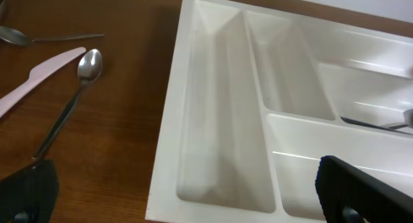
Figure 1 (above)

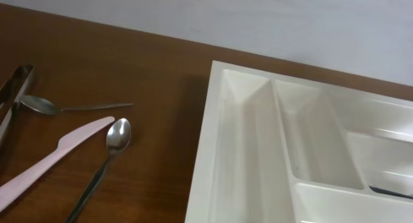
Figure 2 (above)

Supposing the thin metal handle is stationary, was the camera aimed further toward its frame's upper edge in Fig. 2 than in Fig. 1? yes
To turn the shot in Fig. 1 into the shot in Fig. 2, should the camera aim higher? yes
